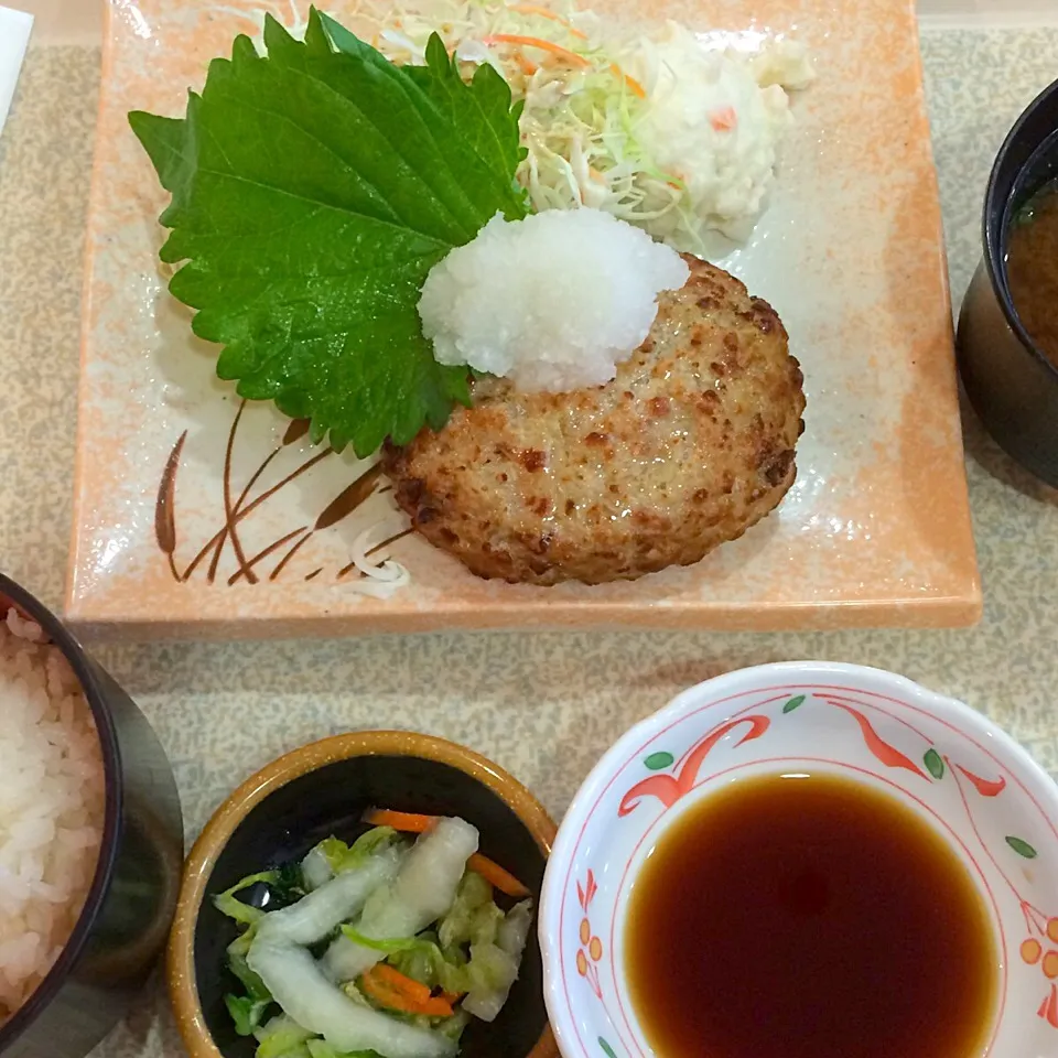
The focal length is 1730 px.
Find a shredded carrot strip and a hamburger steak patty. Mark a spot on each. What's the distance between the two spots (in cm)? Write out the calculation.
Shredded carrot strip: at (472, 863), depth ≈ 39.5 cm
Hamburger steak patty: at (618, 452), depth ≈ 40.4 cm
Offset across the image ≈ 10.0 cm
Depth offset = 40.4 - 39.5 = 0.9 cm
Straight-line distance = √(offset across the image² + depth offset²) = √(10.0² + 0.9²) = 10.0 cm
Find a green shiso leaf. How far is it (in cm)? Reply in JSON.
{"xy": [331, 222], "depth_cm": 42.3}
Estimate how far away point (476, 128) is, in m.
0.426
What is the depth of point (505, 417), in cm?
40.9
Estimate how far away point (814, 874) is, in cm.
37.9
